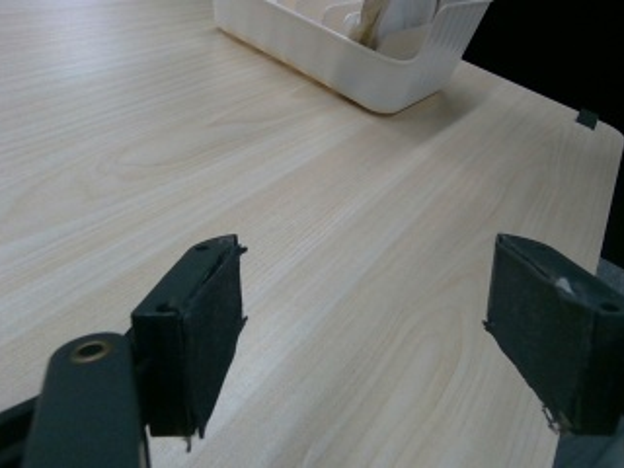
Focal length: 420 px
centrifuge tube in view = No.
basket position in the image = 379,73
camera-to-point 114,312 distance (cm) = 18.0
